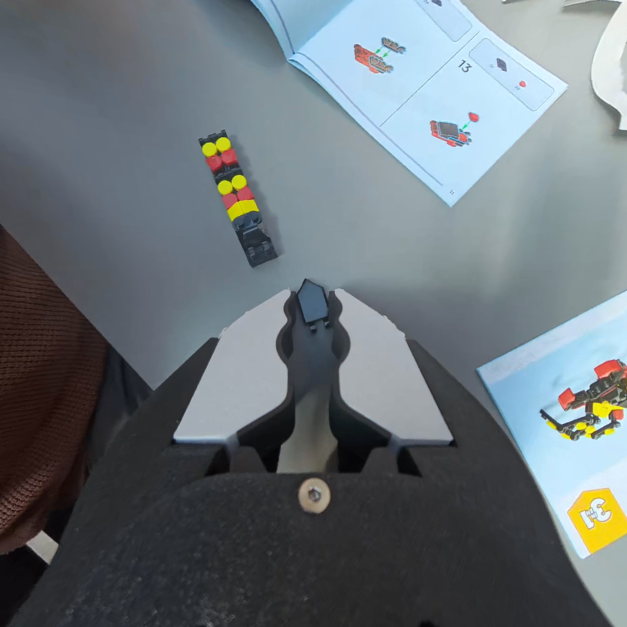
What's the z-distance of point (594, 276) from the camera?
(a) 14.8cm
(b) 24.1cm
a

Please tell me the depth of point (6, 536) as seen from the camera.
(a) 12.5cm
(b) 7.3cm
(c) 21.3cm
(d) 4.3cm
c

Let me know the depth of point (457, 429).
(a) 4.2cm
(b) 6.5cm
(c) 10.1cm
b

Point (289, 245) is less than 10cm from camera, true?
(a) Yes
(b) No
b

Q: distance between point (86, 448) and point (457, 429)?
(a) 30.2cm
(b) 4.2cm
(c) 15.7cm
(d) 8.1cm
a

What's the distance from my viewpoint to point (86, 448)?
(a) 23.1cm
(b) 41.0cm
a

